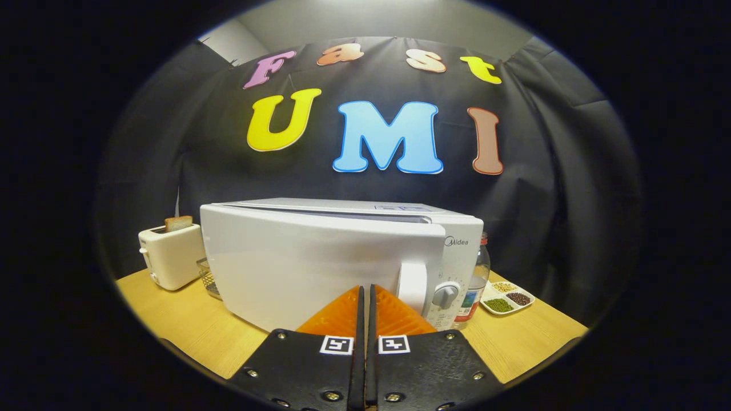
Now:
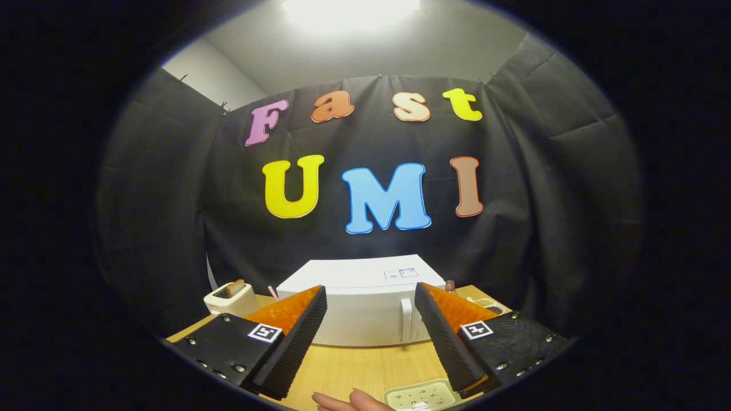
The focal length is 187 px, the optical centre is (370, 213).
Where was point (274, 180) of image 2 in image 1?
[262, 113]
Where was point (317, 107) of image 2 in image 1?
[324, 55]
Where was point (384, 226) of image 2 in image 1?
[382, 165]
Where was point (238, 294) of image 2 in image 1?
[179, 230]
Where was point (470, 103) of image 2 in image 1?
[489, 69]
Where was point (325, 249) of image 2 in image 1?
[306, 190]
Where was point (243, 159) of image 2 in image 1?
[237, 100]
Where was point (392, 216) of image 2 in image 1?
[394, 154]
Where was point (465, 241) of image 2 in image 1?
[482, 202]
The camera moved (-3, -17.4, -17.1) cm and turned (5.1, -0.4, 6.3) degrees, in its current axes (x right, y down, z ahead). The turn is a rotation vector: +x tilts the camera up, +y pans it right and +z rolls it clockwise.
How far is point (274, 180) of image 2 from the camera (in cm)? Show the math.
In image 1: (262, 113)
Lens distortion: too large to triangulate
Estimated depth ~ 75.4 cm
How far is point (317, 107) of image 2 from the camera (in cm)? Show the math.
In image 1: (324, 55)
Lens distortion: too large to triangulate
Estimated depth ~ 80.2 cm
